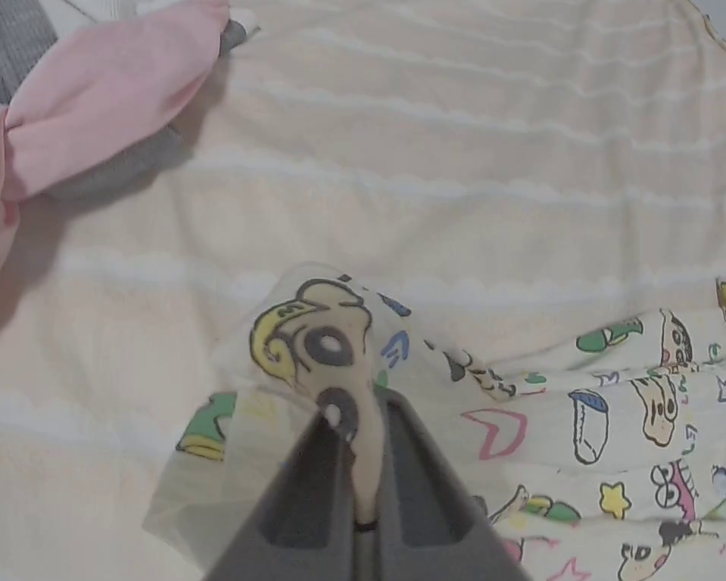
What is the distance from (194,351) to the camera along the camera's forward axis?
6.71 inches

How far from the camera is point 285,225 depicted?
0.21 meters

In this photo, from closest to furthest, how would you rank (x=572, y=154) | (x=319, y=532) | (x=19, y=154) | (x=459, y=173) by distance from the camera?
1. (x=319, y=532)
2. (x=19, y=154)
3. (x=459, y=173)
4. (x=572, y=154)

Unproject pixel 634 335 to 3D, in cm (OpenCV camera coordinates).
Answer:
(15.8, 3.4, 20.8)

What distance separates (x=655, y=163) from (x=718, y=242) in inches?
3.99

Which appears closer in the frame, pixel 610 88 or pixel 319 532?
pixel 319 532

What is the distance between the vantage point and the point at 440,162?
25.8cm

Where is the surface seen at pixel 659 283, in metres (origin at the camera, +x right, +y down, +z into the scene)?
(0.226, 0.006, 0.261)

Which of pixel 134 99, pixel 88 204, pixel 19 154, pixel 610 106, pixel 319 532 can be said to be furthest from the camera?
pixel 610 106

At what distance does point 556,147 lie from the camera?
29.7 centimetres

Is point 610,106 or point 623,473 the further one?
point 610,106

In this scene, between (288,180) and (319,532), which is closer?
(319,532)

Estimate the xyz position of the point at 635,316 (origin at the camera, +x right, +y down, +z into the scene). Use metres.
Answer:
(0.185, 0.026, 0.241)

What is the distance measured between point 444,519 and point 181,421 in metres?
0.13

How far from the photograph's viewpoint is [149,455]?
0.15 metres

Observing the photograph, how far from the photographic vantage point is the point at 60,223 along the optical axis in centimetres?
17.2

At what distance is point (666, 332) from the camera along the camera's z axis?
214 millimetres

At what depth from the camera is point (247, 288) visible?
189mm

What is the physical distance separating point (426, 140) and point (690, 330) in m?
0.23

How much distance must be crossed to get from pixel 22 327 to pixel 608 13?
29.08 inches

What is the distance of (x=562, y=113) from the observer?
32.4 cm

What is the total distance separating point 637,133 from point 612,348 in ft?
0.92

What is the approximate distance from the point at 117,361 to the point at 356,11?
1.185ft
